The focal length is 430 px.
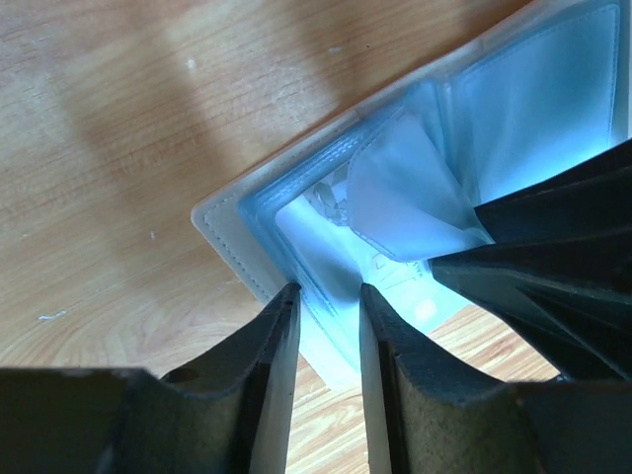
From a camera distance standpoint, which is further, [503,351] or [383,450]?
[503,351]

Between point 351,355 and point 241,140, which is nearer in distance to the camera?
point 241,140

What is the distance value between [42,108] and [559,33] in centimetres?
15.3

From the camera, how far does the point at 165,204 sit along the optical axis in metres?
0.123

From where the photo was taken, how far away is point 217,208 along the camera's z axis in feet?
0.423

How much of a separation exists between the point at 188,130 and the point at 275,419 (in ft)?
0.249

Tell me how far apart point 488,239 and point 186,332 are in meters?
0.108

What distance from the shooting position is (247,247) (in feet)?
0.455

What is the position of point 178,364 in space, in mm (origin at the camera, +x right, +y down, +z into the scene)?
(-49, 45, 153)

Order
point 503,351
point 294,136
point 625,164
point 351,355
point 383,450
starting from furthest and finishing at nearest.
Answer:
1. point 503,351
2. point 351,355
3. point 294,136
4. point 625,164
5. point 383,450

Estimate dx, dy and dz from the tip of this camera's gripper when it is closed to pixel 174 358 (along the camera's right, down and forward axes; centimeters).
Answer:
(-5.4, 2.4, 0.2)

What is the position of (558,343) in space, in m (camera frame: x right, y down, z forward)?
(0.077, 0.034, 0.131)

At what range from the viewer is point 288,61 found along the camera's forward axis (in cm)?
11.6

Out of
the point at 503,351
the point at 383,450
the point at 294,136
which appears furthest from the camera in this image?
the point at 503,351

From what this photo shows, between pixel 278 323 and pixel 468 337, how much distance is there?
0.139m

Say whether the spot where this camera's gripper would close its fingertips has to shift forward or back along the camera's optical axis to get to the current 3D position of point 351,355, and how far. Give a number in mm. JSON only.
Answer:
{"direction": "forward", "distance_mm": 31}

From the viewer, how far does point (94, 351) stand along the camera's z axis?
138 millimetres

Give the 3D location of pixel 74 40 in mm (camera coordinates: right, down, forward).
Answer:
(-54, -44, 97)

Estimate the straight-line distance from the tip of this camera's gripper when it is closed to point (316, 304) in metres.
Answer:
0.010

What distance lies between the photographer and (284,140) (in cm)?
12.6

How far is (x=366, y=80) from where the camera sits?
126mm

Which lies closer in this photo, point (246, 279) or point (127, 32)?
point (127, 32)

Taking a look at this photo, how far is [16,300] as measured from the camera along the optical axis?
0.121 m

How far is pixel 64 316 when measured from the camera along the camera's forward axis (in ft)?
0.422

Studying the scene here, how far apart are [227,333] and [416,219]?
7.8 cm

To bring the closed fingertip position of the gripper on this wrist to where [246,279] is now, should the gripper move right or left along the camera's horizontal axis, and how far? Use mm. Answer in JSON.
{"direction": "left", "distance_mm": 28}

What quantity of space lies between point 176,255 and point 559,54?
5.56 inches
